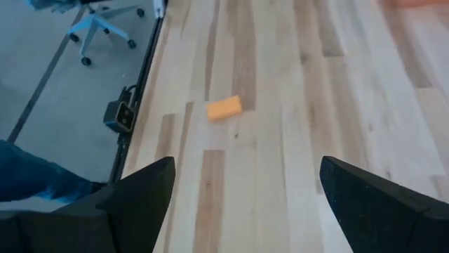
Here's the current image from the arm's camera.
Looking at the orange block at column 222, row 109, how wide is it? Give it in centimeters.
Answer: ~3 centimeters
How long do you think the orange block at column 222, row 109 is? Give it in centimeters.
Answer: ~6 centimeters
